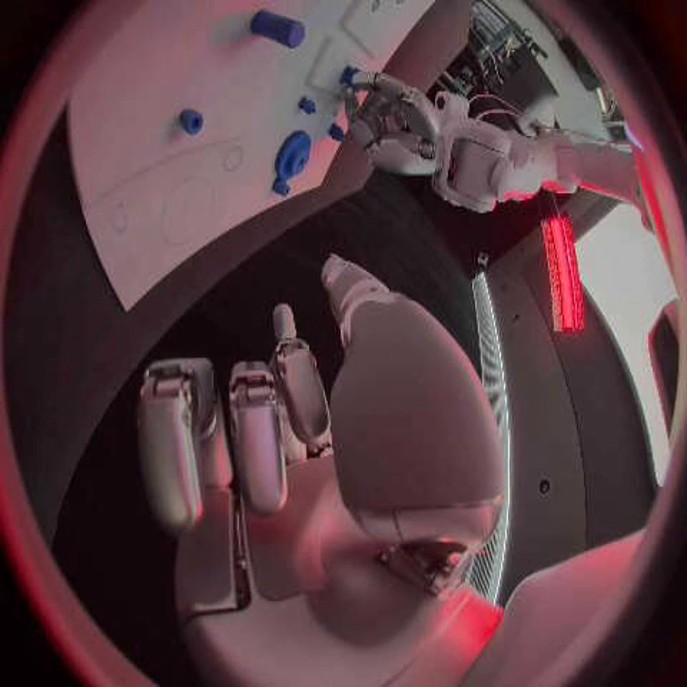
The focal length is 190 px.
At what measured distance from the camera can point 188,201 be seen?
0.432ft

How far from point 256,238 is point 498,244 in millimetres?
2883

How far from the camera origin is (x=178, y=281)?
198 millimetres

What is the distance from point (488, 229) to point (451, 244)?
0.53 metres

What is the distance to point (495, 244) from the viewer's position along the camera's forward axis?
1896mm

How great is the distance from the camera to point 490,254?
2.00 metres

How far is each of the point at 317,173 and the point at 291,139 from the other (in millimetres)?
150

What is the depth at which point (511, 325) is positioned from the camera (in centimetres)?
144.9

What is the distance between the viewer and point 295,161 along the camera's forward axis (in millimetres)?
212

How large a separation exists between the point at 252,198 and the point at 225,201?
0.05m

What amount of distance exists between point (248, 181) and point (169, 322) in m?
0.19

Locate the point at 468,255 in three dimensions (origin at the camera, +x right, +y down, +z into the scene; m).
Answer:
(1.760, -0.947, 2.146)

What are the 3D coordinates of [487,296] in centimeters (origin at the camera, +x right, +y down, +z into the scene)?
(181.8, -45.3, 191.0)

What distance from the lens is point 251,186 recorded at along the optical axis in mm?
201

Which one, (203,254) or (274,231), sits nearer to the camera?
(203,254)

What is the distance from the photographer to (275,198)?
26.7 centimetres

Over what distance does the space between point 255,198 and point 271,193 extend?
0.109ft

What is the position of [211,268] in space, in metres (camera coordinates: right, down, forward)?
(-0.195, -0.093, 0.253)

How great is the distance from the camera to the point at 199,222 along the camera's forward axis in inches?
6.49
